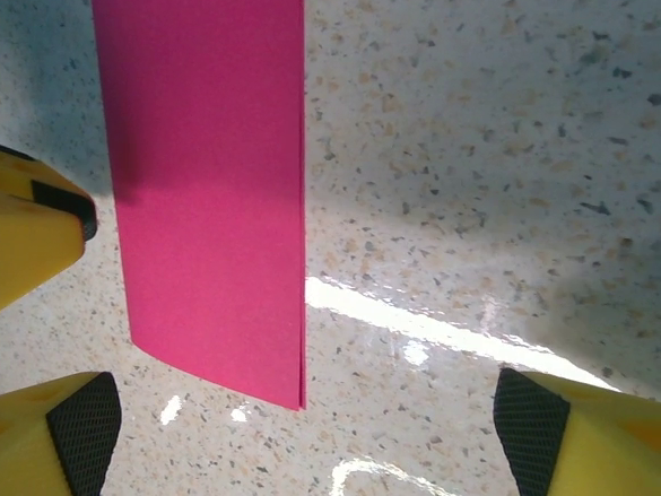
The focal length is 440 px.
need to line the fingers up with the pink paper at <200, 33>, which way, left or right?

Left

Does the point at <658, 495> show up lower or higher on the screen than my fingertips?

Lower

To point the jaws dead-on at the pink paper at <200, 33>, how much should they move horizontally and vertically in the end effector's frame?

0.034m to the left / 0.066m up

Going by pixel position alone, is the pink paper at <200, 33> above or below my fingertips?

Above

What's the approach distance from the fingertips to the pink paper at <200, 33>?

0.086m

